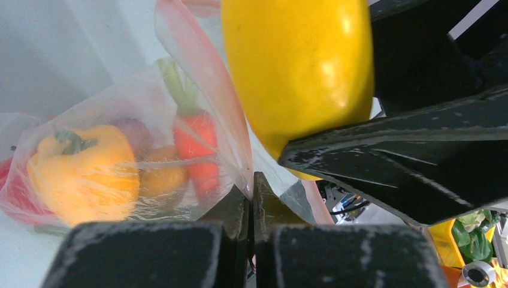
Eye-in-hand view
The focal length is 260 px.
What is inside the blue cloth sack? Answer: The bag is actually clear plastic, and it holds colourful produce-like items.
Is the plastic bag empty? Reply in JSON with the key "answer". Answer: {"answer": "no"}
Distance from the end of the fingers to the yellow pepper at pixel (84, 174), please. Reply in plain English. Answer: Looks like 21.4cm.
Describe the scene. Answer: A black gripper holds a shiny yellow object near an open, clear plastic bag. Inside the bag are several colourful items that look like vegetables, on a pale surface. More clutter is visible at the lower right.
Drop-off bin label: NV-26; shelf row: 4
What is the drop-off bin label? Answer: NV-26
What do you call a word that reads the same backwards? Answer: A palindrome
